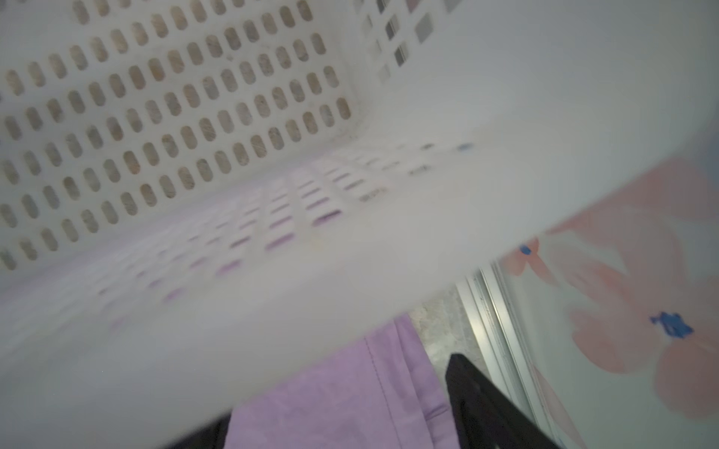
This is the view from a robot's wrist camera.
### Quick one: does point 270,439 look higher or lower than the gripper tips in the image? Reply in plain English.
Point 270,439 is lower in the image.

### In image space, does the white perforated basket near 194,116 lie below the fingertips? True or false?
False.

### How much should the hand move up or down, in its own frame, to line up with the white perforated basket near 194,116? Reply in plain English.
The up/down offset of the white perforated basket near 194,116 from the tool axis, in gripper coordinates, is 7.7 centimetres up.

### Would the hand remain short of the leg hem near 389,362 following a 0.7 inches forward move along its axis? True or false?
true

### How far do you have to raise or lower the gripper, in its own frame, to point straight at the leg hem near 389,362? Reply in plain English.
The gripper's vertical error to the leg hem near 389,362, expressed in its own frame, is 4.7 centimetres down.

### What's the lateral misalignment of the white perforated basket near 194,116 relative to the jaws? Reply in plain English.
The lateral offset of the white perforated basket near 194,116 from the gripper fingertips is 7.5 centimetres to the left.

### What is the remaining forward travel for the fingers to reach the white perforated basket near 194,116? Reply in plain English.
Only counting the approach direction, the white perforated basket near 194,116 is forward of the fingertip plane by 6.8 centimetres.

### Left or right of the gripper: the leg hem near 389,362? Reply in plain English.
Aligning the TCP with the leg hem near 389,362 requires a shift to the right.

